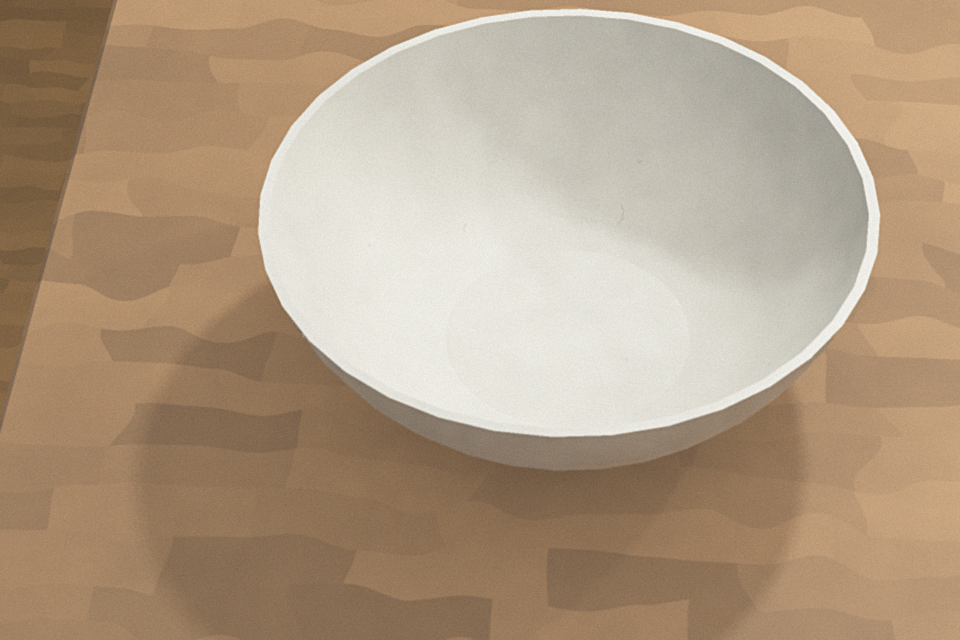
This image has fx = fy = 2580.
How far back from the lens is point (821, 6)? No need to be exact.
89 cm
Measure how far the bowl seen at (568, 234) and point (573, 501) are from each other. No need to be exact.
10 cm
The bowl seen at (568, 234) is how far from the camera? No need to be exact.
81 cm
